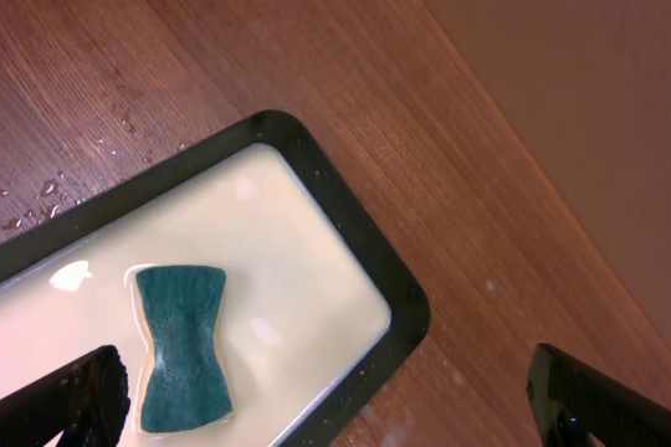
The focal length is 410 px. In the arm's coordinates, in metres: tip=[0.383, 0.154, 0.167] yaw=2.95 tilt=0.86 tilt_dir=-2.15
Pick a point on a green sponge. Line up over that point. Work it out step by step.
Green sponge: pixel (187, 397)
Spot straight below the gripper: (216, 362)
Gap right in the image ≈ -0.015 m
Gap up in the image ≈ -0.018 m
Image right, in the arm's axes = (cos(yaw), sin(yaw)) = (cos(2.95), sin(2.95)) = (-0.982, 0.190)
Image up, in the arm's axes = (-sin(yaw), cos(yaw)) = (-0.190, -0.982)
Move = gap right * image right + gap up * image up = -0.015 * (-0.982, 0.190) + (-0.018) * (-0.190, -0.982) = (0.018, 0.015) m
New position = tip + move = (0.383, 0.154) + (0.018, 0.015) = (0.401, 0.169) m
Length of the move = sqrt(0.018^2 + 0.015^2) = 0.023 m
Lined up before the move (within 0.02 m)? 0.023 >= 0.02, so no
